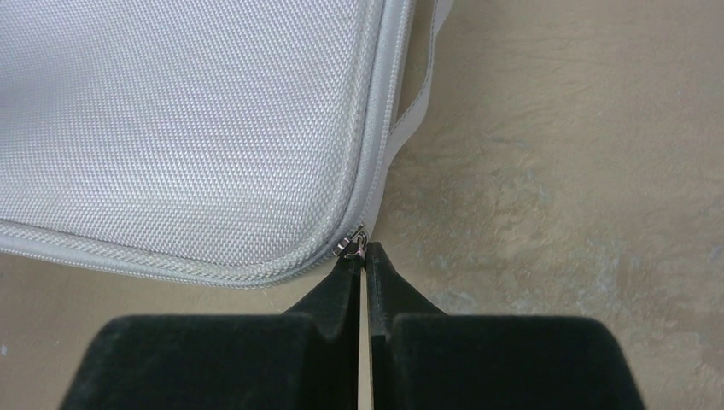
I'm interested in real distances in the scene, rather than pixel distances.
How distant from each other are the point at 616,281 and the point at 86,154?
0.240 meters

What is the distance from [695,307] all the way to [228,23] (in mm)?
248

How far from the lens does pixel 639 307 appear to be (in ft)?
0.611

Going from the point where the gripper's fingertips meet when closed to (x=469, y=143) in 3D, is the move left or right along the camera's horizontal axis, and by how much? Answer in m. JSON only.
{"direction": "right", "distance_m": 0.057}

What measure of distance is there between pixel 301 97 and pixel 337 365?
0.090 meters

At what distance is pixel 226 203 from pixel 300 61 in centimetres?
5.2

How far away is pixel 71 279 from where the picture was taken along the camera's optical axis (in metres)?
0.230

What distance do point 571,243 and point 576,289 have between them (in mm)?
24

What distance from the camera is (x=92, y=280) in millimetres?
228

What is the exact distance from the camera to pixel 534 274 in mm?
194

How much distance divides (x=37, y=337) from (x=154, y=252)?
0.190 metres

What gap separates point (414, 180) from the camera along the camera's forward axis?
20.7cm

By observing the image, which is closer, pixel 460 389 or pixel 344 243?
pixel 460 389

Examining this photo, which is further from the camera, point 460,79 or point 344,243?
point 460,79

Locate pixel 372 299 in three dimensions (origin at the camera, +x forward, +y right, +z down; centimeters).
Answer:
(9.1, 0.1, 2.2)

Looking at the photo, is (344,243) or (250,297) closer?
(344,243)

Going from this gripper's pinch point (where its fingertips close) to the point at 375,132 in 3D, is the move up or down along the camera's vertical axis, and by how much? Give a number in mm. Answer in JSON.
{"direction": "up", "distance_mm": 39}

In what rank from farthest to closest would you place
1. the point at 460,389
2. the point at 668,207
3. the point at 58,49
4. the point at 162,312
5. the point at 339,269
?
1. the point at 162,312
2. the point at 668,207
3. the point at 58,49
4. the point at 339,269
5. the point at 460,389

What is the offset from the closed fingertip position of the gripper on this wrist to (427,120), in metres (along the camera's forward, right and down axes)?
(0.060, 0.034, -0.067)

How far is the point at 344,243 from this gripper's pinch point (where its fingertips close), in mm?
37

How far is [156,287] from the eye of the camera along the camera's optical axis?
0.728 feet

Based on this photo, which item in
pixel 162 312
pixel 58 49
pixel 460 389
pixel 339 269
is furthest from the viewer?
pixel 162 312

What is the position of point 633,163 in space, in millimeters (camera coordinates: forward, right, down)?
(193, 139, -25)

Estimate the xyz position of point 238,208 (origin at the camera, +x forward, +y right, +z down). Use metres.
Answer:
(0.113, -0.040, -0.001)

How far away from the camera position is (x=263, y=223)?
111mm

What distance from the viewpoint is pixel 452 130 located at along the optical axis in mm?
207

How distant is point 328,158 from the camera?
0.364 ft
